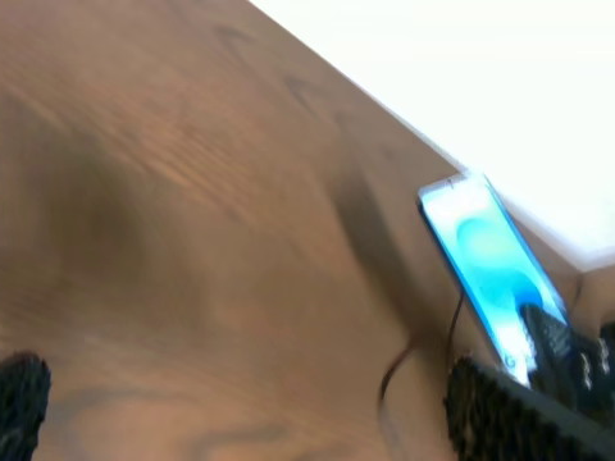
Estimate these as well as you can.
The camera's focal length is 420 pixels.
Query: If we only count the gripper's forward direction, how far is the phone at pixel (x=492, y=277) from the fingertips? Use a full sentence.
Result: Moving straight along its axis, the tool tip reaches the level of the phone at pixel (x=492, y=277) after 22.3 cm.
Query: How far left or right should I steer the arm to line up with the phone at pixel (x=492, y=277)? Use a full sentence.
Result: The left/right displacement of the phone at pixel (x=492, y=277) relative to the tool tip is 20.1 cm right.
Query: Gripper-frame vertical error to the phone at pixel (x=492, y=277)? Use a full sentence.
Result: The up/down offset of the phone at pixel (x=492, y=277) from the tool axis, in gripper coordinates, is 11.4 cm down.
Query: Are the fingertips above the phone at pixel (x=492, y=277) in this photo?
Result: No.
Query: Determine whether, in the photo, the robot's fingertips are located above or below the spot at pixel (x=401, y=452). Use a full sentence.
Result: In the photo, the robot's fingertips are above the spot at pixel (x=401, y=452).
